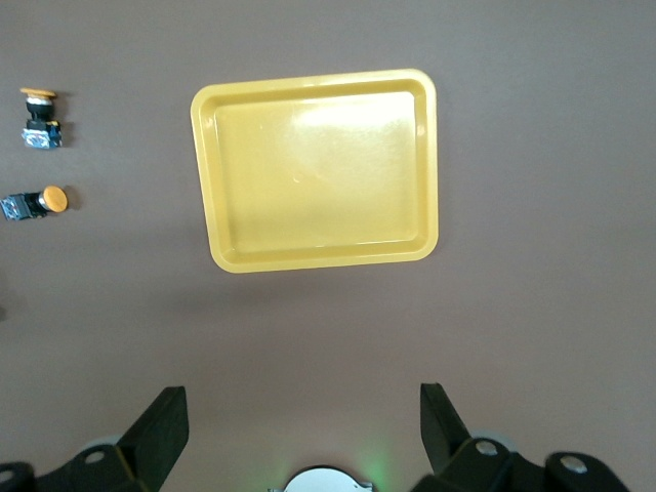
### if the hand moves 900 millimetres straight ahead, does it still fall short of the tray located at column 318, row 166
No

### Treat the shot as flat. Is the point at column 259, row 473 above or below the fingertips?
Below

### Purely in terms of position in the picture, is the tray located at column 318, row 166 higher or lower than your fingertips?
Higher

